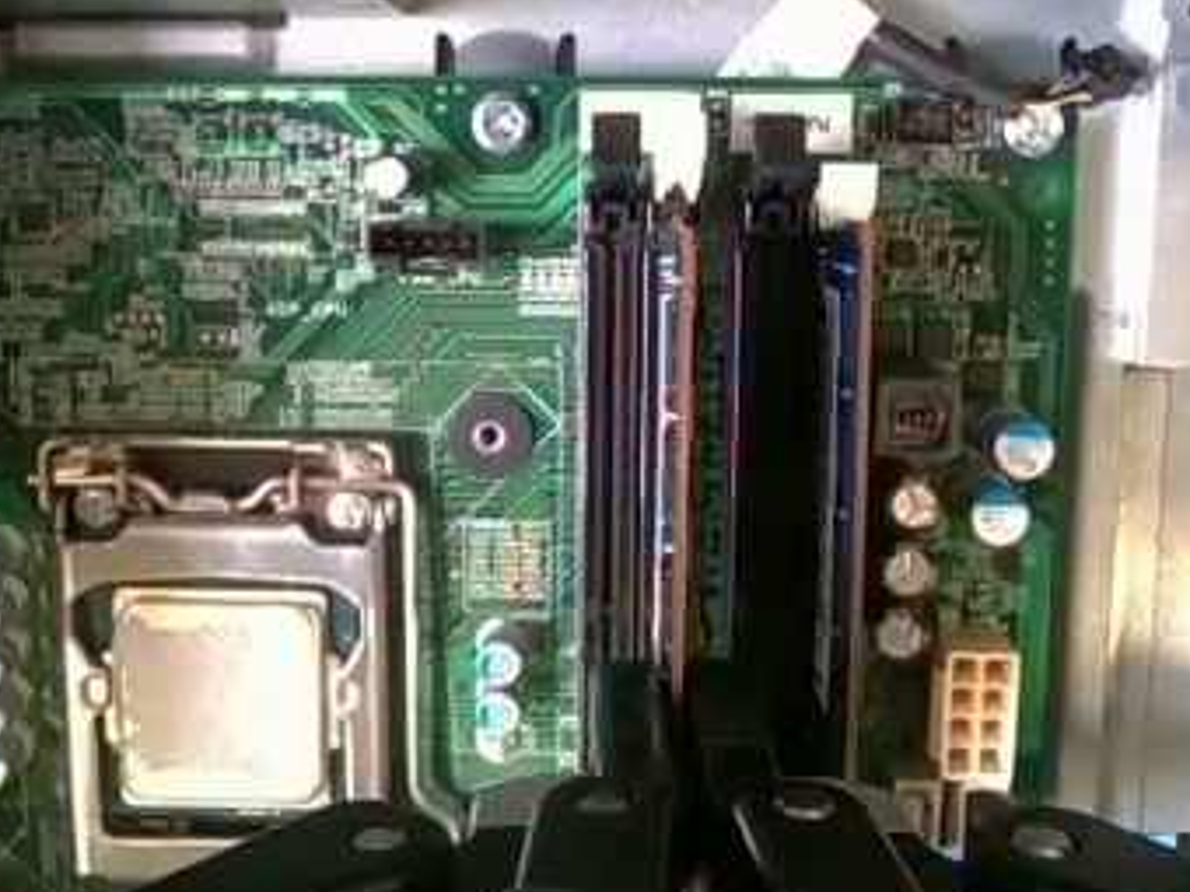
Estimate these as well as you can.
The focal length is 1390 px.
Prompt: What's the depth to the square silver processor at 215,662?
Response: About 19.6 centimetres from the camera.

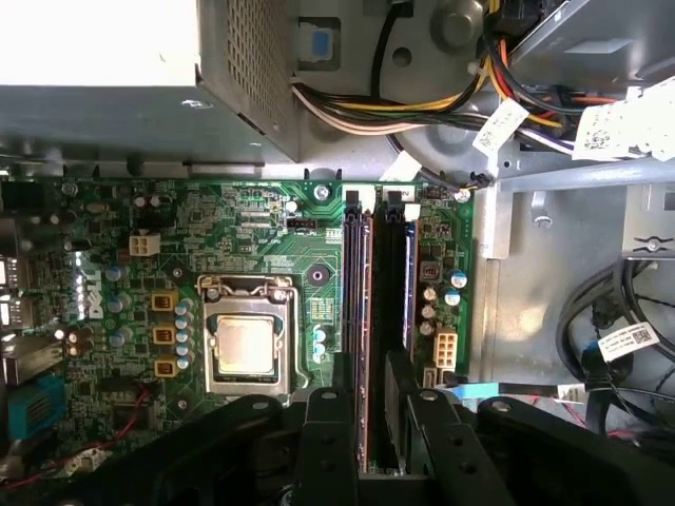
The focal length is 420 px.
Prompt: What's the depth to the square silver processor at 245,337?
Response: About 22.1 centimetres from the camera.

